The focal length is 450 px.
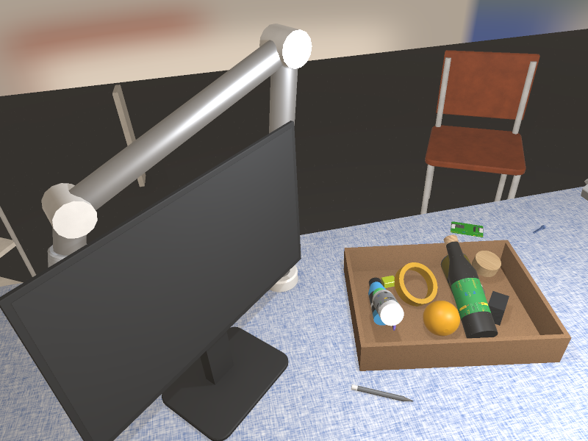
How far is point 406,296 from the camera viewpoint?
100.3 centimetres

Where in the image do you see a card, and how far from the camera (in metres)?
(467, 229), 1.254 metres

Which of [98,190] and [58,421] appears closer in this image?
[98,190]

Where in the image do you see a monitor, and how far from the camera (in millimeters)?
[170, 300], 680 millimeters

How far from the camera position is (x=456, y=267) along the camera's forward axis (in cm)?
95.4

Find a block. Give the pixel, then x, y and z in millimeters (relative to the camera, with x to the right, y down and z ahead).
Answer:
(497, 306), at (437, 183, 958)

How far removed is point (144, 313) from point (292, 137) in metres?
0.393

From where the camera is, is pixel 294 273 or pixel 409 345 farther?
pixel 294 273

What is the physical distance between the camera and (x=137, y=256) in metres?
0.598

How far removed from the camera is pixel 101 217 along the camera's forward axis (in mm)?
2675

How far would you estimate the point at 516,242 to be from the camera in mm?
1201

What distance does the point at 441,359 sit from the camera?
0.884 meters

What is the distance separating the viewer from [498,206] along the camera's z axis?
1336mm

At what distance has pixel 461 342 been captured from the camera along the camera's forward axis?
85.6 centimetres

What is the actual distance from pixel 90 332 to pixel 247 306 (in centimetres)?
34.1

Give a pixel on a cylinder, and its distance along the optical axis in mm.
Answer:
[486, 263], 1038 mm

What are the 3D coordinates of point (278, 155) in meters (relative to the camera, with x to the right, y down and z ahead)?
(-0.028, -0.115, 0.793)

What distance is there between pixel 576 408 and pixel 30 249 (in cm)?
256.0

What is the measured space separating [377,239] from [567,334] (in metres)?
0.506

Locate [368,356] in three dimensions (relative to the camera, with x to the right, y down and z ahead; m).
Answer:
(0.146, 0.267, 0.875)

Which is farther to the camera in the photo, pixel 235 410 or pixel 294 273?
pixel 294 273
